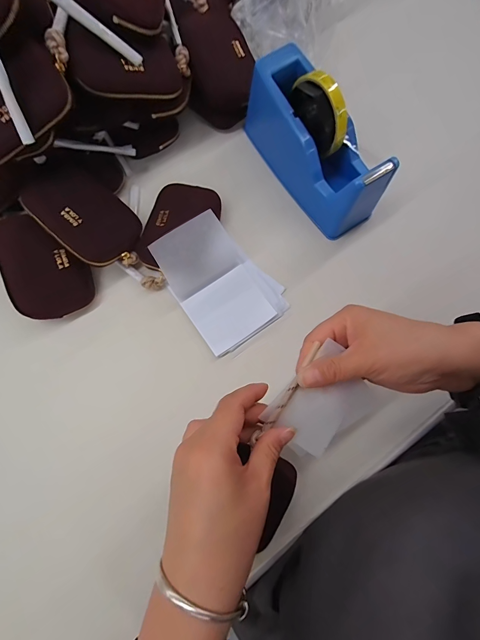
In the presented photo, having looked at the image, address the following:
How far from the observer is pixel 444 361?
8.60 inches

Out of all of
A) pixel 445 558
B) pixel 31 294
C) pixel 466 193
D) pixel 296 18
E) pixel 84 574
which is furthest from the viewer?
pixel 466 193

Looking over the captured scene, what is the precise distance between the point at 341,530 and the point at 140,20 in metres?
0.516

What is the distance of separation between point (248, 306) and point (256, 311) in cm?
1.2

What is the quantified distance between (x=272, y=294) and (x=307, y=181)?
141 millimetres

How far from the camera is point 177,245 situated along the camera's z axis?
347mm

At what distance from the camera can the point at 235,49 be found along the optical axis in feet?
1.244

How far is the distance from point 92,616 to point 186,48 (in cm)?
90.1

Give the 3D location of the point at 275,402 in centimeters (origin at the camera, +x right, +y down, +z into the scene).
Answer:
(2.9, 6.6, 24.6)

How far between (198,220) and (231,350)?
155mm

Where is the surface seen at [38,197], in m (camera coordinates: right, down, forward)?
(-0.213, -0.129, 0.324)

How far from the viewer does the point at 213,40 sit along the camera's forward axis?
14.57 inches

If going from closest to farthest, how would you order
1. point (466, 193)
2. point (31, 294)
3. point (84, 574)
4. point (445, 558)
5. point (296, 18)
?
point (445, 558) → point (31, 294) → point (296, 18) → point (84, 574) → point (466, 193)

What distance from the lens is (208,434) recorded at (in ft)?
0.670

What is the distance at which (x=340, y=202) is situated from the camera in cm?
34.5

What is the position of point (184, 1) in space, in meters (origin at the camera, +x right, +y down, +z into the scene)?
(-0.070, -0.399, 0.384)

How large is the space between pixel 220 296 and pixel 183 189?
0.142m

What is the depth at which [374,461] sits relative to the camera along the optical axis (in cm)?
34.9

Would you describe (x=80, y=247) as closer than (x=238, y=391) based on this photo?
No

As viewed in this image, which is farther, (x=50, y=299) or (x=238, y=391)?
(x=50, y=299)

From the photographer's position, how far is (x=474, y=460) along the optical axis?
0.799 ft

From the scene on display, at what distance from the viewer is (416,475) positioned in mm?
260

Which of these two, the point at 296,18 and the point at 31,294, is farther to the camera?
the point at 296,18
